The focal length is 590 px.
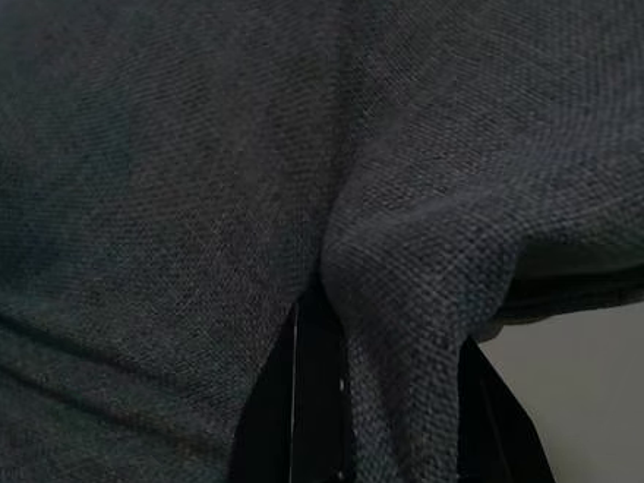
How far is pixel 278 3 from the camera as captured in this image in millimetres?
105

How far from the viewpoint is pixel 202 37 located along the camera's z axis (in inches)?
4.13

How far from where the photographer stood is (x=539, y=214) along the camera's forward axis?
68mm

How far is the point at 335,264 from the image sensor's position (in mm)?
85

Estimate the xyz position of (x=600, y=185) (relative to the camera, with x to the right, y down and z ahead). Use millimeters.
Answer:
(32, -6, 68)

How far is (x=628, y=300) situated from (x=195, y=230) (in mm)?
64

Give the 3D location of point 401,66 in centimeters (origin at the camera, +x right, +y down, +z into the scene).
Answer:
(1.3, -3.0, 10.0)

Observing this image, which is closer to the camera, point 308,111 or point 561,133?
point 561,133

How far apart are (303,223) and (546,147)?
0.132ft

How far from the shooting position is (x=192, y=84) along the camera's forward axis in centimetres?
10.3

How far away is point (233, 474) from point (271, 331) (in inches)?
1.23

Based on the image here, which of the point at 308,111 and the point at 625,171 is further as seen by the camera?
the point at 308,111

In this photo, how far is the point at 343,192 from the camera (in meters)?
0.094

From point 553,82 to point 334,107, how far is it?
35mm

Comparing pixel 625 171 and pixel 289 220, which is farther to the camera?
pixel 289 220

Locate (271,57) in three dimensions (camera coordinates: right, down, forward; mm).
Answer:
(-9, -32, 104)

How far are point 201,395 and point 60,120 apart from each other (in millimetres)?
53

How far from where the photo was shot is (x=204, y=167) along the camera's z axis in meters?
0.099

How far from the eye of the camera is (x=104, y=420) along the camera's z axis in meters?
0.096

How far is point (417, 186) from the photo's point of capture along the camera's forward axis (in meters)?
0.085

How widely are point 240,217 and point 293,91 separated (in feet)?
0.078
